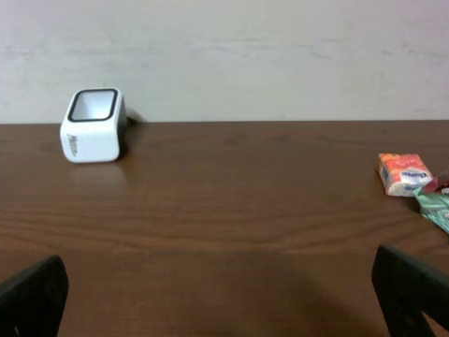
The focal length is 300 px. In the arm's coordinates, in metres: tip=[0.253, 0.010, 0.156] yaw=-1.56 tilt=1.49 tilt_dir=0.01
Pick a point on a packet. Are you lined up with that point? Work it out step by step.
Packet: pixel (404, 172)
Where the gripper would land if it went straight down: below the picture
Gap right in the picture: about 0.243 m
Gap up in the picture: about 0.273 m
Picture right, in the arm's axes = (cos(yaw), sin(yaw)) = (cos(-1.56), sin(-1.56)) = (0.011, -1.000)
Picture up, in the arm's axes = (-sin(yaw), cos(yaw)) = (1.000, 0.011)
Move = gap right * picture right + gap up * picture up = 0.243 * (0.011, -1.000) + 0.273 * (1.000, 0.011) = (0.276, -0.240) m
New position = tip + move = (0.253, 0.010) + (0.276, -0.240) = (0.529, -0.230) m
Length of the move = sqrt(0.276^2 + (-0.240)^2) = 0.366 m
Lined up (within 0.02 m)? 0.366 >= 0.02, so no
